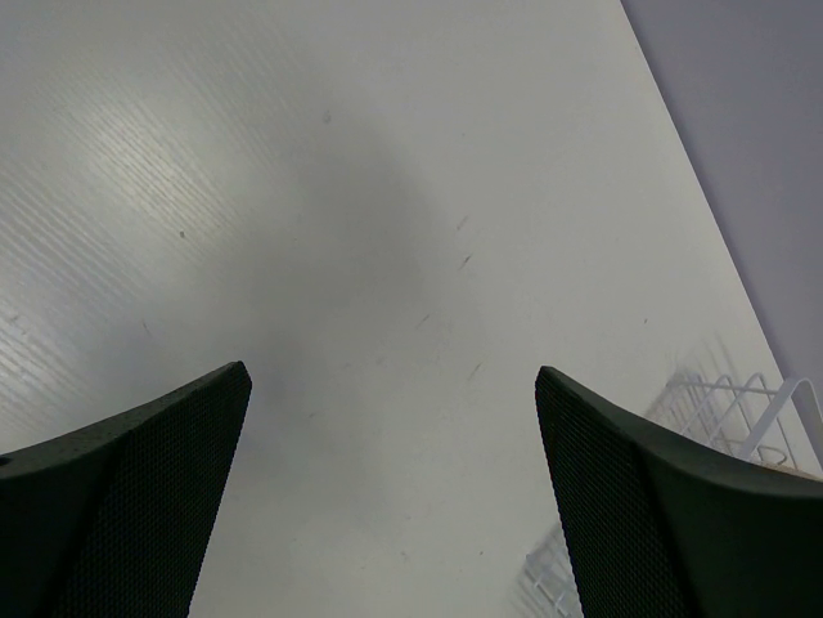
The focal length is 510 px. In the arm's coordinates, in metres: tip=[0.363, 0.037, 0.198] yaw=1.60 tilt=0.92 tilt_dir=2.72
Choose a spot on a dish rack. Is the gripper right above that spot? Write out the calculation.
Dish rack: at (764, 425)
Where the gripper would land: (253, 317)
Offset right in the image ≈ 0.401 m
Offset up in the image ≈ -0.100 m
Image right, in the arm's axes = (cos(yaw), sin(yaw)) = (cos(1.60), sin(1.60)) = (-0.029, 1.000)
Image up, in the arm's axes = (-sin(yaw), cos(yaw)) = (-1.000, -0.029)
Move = offset right * image right + offset up * image up = 0.401 * (-0.029, 1.000) + (-0.100) * (-1.000, -0.029) = (0.088, 0.404) m
Target = tip + move = (0.363, 0.037) + (0.088, 0.404) = (0.451, 0.441) m
Length of the move = sqrt(0.088^2 + 0.404^2) = 0.413 m
Lined up (within 0.02 m)? 0.413 >= 0.02, so no
